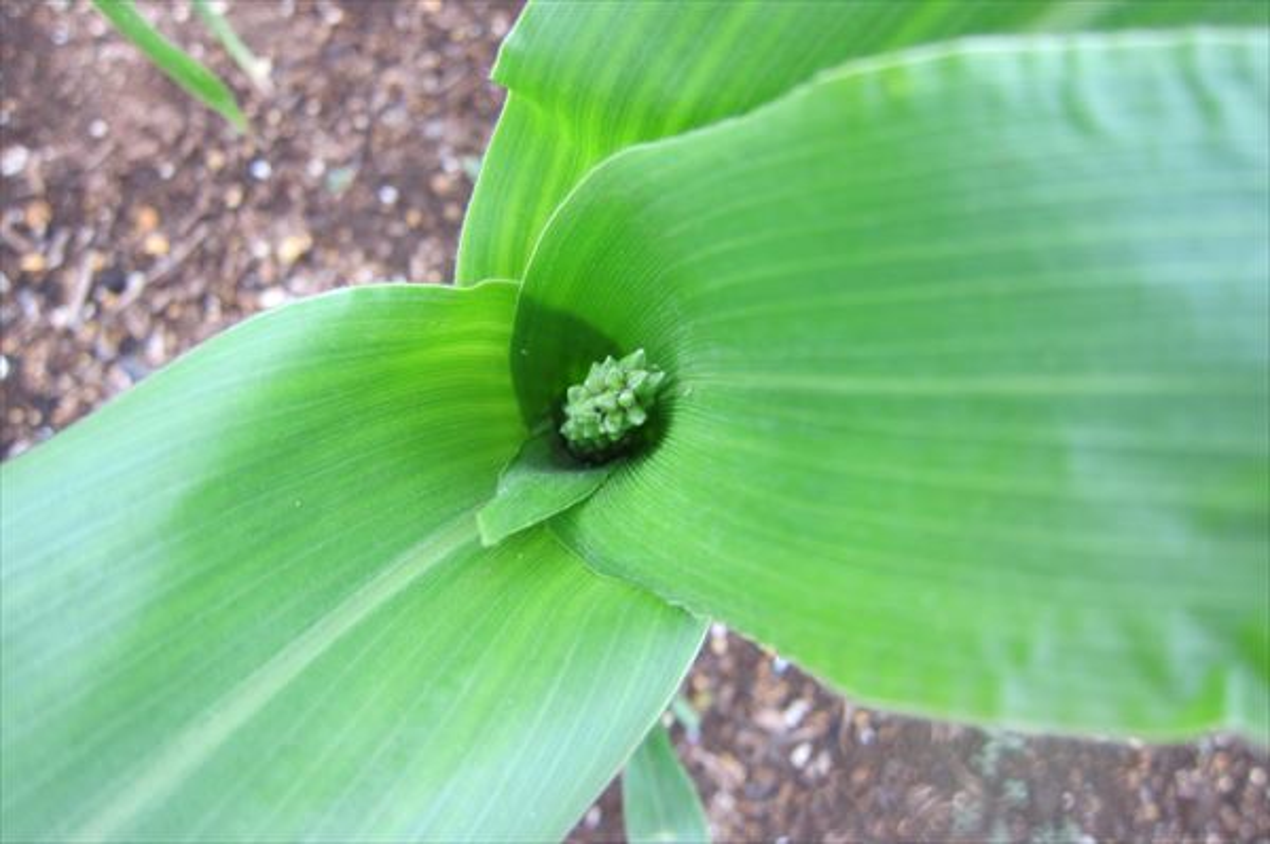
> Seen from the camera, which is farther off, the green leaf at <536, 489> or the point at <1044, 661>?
The green leaf at <536, 489>
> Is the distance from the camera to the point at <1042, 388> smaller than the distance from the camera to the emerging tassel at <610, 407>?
Yep
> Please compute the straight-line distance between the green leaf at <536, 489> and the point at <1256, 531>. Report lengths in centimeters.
10.5 centimeters
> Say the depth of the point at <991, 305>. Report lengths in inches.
7.6 inches
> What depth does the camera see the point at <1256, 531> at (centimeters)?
18.7 centimeters
